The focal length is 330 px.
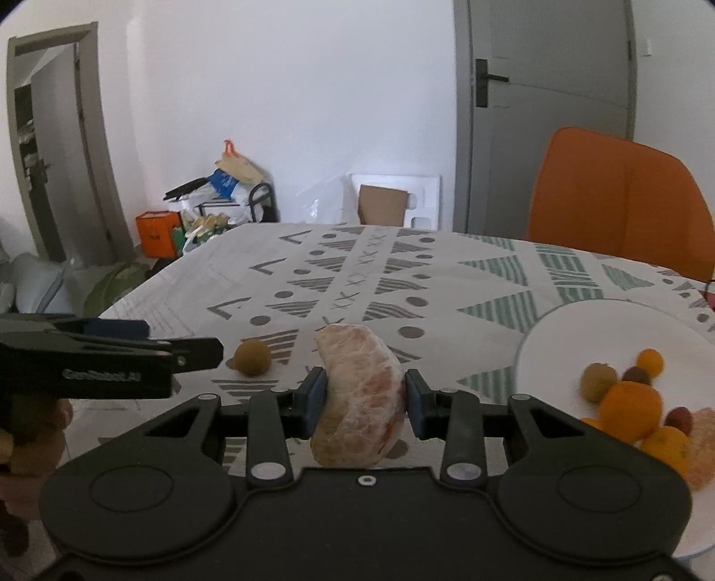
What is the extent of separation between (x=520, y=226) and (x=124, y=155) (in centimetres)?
271.1

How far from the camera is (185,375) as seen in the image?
224 millimetres

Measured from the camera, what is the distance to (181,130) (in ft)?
5.74

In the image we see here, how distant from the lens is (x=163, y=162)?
1914mm

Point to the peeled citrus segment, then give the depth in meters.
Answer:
(360, 393), 0.123 meters

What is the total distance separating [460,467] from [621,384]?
161 mm

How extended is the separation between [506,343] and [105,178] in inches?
109.87

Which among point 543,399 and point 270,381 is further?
point 270,381

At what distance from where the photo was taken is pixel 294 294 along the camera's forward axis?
0.31 m

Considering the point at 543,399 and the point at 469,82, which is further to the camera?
the point at 469,82

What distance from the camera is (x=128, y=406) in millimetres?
196

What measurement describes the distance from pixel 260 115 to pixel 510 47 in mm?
1324

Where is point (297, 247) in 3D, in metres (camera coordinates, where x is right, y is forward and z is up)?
(-0.086, 0.406, 0.060)

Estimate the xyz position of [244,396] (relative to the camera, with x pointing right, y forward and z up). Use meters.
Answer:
(-0.083, 0.210, -0.068)

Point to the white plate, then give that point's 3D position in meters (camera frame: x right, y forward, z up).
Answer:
(559, 331), at (0.132, 0.202, -0.024)

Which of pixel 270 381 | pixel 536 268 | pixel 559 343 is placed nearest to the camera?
pixel 559 343

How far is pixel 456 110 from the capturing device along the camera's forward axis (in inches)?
51.16

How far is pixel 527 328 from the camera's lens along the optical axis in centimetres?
24.9

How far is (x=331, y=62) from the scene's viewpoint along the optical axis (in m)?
1.34
